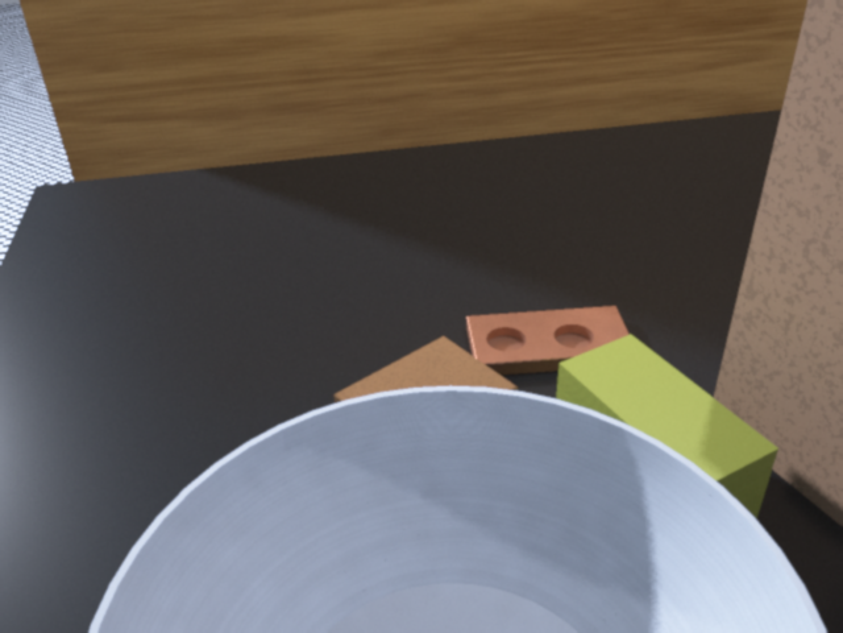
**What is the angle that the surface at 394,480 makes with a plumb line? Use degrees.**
about 33°

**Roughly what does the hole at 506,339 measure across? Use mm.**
about 24 mm

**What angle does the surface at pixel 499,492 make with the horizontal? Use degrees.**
about 53°

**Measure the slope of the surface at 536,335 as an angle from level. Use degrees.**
about 0°

